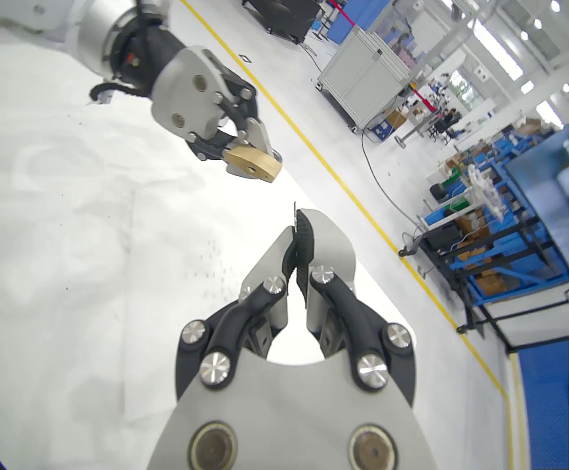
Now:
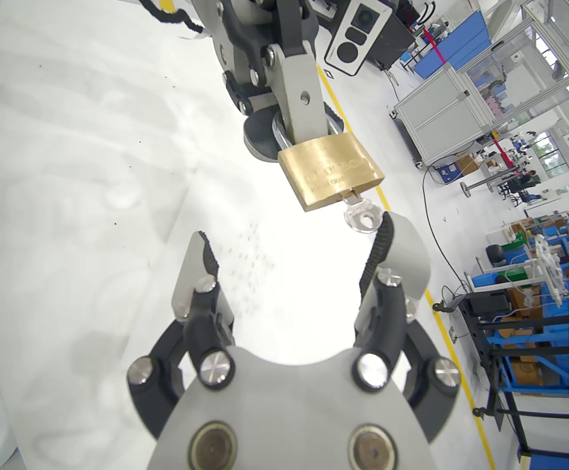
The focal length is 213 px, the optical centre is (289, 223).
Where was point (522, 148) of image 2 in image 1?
[440, 91]
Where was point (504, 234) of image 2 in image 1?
[441, 172]
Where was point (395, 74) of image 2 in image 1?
[311, 44]
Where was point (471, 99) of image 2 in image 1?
[385, 56]
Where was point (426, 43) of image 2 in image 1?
[332, 8]
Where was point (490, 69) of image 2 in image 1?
[395, 23]
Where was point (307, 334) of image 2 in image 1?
[291, 323]
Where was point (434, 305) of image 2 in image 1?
[399, 252]
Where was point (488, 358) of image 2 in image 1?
[456, 282]
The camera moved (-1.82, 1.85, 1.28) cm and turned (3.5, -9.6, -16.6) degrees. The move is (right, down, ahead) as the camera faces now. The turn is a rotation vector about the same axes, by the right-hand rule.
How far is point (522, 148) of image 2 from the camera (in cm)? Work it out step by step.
Same point in image 1: (440, 91)
Lens distortion: too large to triangulate
Depth by eye ≈ 458.4 cm
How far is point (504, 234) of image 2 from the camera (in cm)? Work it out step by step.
Same point in image 1: (441, 172)
Lens distortion: too large to triangulate
Depth by eye ≈ 363.3 cm
